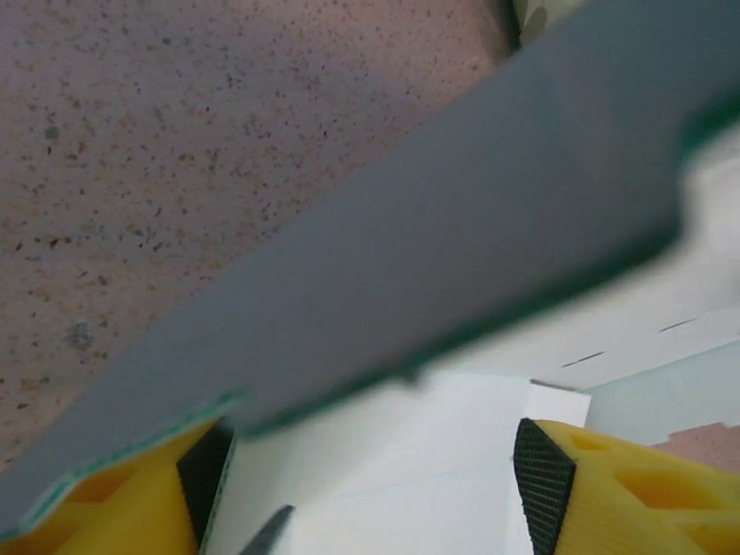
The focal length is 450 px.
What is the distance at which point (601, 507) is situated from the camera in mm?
60

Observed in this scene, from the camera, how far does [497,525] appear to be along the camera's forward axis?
0.220 meters

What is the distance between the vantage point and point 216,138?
188 mm

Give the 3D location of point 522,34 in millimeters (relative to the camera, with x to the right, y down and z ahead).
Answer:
(112, -178, 328)

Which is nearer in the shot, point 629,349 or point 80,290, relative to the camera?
point 80,290

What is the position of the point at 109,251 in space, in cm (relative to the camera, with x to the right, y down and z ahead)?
(-9.1, -0.9, 15.6)

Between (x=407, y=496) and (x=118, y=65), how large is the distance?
0.679 feet

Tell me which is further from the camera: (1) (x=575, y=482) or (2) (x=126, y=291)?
(2) (x=126, y=291)

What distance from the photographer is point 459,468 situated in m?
0.203

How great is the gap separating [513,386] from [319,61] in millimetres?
192

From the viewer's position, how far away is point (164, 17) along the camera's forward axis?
187 mm

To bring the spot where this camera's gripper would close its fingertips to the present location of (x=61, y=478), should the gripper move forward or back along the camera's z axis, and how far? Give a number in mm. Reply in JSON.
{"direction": "back", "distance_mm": 28}

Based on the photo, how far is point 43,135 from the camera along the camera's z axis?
0.153m

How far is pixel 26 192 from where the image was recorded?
146mm

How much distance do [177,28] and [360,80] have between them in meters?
0.093

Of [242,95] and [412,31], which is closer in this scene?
[242,95]

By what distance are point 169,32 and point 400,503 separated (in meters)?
0.218

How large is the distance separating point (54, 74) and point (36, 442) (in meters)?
0.125

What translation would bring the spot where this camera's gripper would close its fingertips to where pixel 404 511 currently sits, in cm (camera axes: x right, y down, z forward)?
(1.3, 6.3, 9.2)

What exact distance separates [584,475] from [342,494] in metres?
0.118

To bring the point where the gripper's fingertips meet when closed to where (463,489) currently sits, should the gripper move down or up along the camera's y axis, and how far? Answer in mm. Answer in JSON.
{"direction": "down", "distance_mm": 64}

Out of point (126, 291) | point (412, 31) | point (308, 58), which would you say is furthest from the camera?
point (412, 31)

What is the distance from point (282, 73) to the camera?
0.215 metres

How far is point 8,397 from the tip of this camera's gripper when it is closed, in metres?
0.115

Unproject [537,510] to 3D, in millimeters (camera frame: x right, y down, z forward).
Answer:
(31, 43, 83)

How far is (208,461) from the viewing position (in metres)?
0.079

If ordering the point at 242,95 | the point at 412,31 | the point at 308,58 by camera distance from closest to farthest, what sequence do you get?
1. the point at 242,95
2. the point at 308,58
3. the point at 412,31
